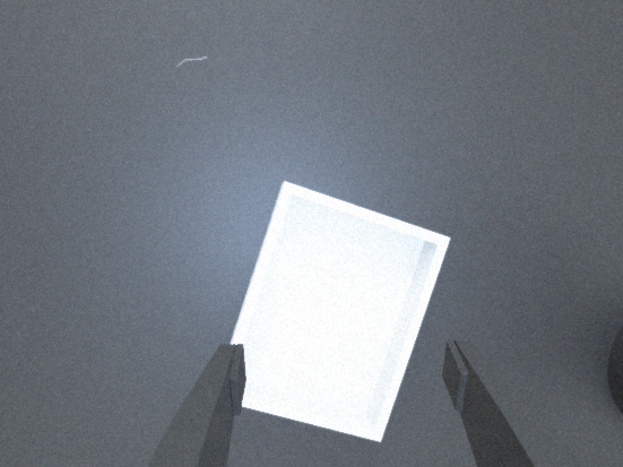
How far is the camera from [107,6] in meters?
0.25

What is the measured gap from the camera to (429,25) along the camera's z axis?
267mm

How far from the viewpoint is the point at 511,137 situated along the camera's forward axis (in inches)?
10.91

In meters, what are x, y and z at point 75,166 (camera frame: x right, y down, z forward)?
(-0.123, -0.035, 0.250)

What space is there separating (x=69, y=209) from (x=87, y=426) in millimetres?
118

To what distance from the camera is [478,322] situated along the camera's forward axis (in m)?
0.28

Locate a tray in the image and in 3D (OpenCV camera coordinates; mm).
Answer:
[334, 311], at (13, 44, 269)

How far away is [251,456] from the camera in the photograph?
0.27 meters

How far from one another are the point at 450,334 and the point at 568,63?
17.4cm

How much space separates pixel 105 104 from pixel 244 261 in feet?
0.36

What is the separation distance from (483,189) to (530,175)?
1.22 inches

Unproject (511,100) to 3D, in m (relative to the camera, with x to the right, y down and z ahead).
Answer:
(0.117, -0.078, 0.276)

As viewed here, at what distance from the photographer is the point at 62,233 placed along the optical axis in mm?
252

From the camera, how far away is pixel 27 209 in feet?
0.82

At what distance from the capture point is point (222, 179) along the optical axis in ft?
0.85
